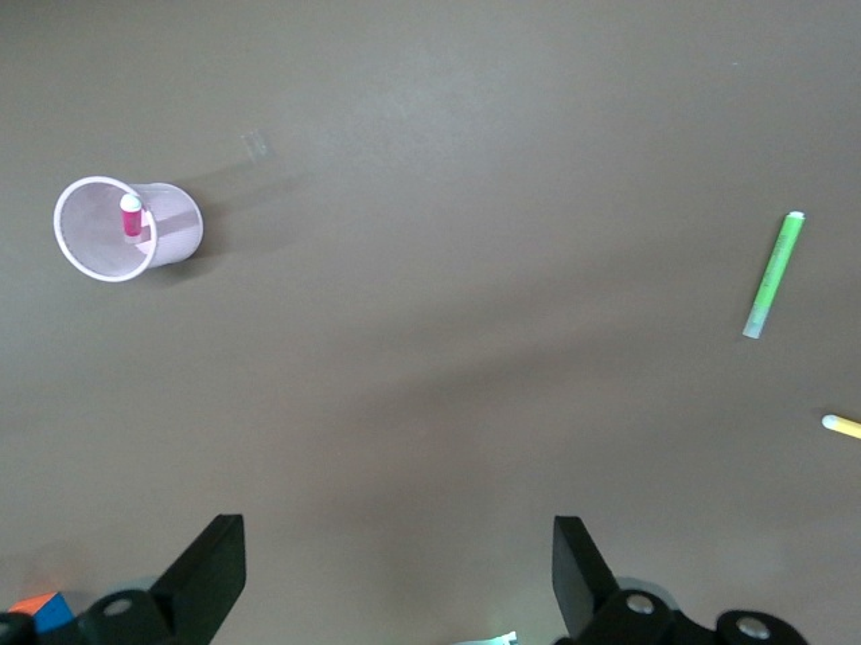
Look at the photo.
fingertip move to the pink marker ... 0.243 m to the left; 0.141 m up; 0.278 m forward
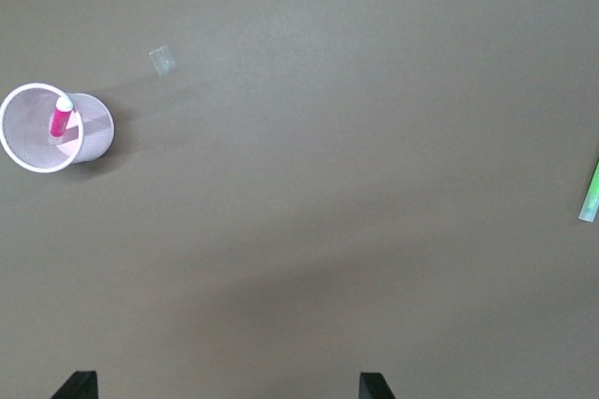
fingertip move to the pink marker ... 0.182 m to the left; 0.144 m up; 0.283 m forward
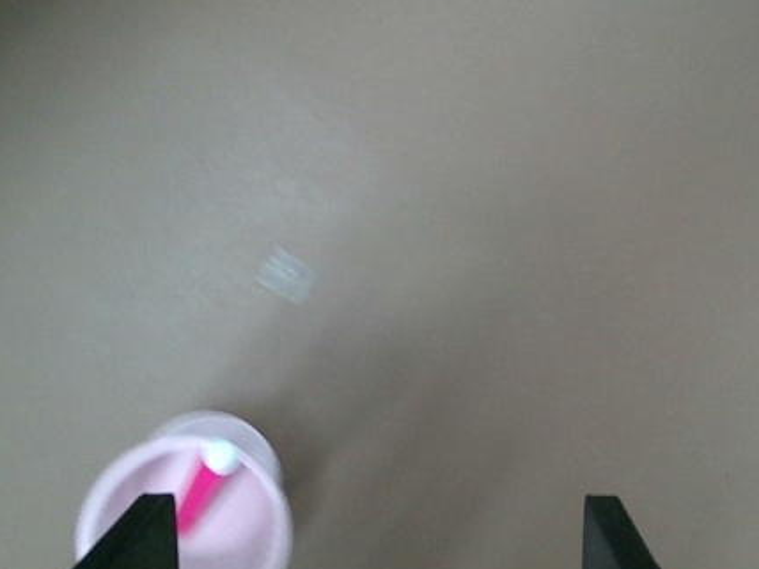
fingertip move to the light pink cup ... 0.096 m to the left; 0.125 m down; 0.202 m forward
